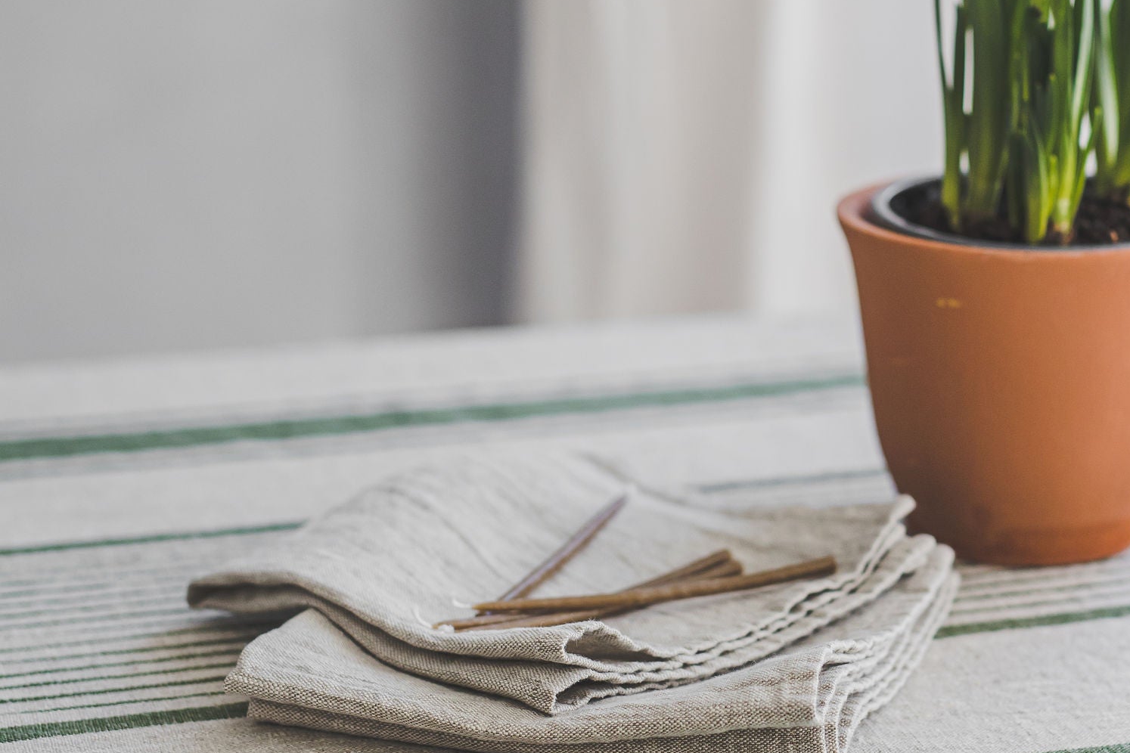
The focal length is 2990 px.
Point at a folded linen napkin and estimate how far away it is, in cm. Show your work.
Location: (593, 664)
Edge pixels: (189, 595), (934, 630)
Size in pixels = sqrt((934 - 189)**2 + (630 - 595)**2) = 746 px
True size ~ 22.5 cm
Depth = focal length * true size / size in pixels = 2990 * 22.5 / 746 = 90.2 cm
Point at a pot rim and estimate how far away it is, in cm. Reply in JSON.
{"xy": [934, 237], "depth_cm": 97.9}
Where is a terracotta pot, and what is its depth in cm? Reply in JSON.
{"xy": [1029, 379], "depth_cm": 97.6}
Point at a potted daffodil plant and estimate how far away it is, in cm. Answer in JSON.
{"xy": [1048, 175], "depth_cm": 98.5}
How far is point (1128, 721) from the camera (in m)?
0.891
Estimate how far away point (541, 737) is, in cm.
85.1
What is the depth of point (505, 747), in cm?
85.7
